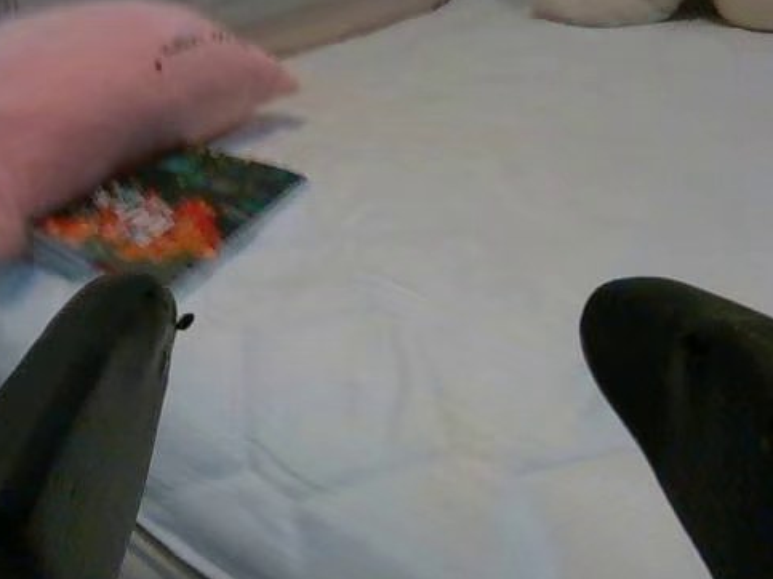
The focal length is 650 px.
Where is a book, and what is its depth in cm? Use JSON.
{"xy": [165, 218], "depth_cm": 52.6}
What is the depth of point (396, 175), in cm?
61.3
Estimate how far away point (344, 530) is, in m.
0.322
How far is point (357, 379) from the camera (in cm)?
38.2
